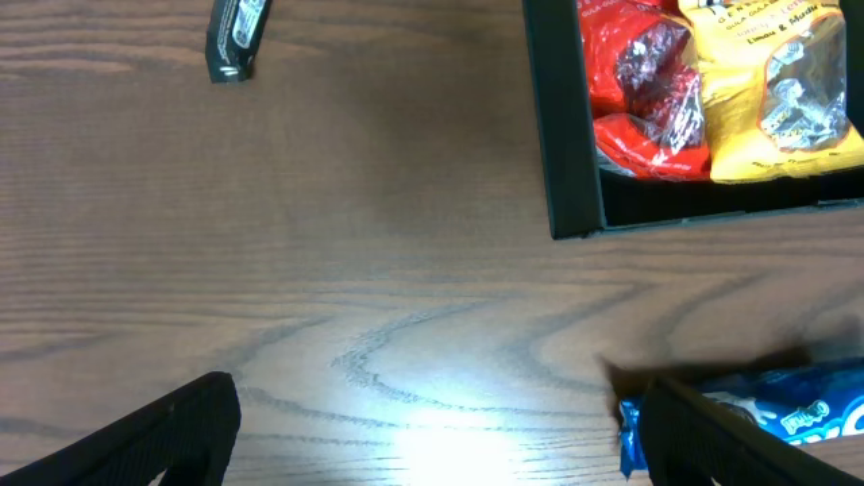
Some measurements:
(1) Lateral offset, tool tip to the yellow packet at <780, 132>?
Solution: Something like 19 centimetres to the right.
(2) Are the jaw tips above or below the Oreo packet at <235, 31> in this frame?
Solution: The jaw tips appear below the Oreo packet at <235, 31> in the frame.
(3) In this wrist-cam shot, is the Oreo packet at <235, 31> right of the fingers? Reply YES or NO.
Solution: NO.
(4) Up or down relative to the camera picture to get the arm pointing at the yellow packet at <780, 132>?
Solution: Shift up, then it points at the yellow packet at <780, 132>.
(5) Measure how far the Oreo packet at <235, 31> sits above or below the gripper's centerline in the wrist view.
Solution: The Oreo packet at <235, 31> is 7 centimetres up.
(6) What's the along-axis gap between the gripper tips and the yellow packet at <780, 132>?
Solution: About 17 centimetres, forward only.
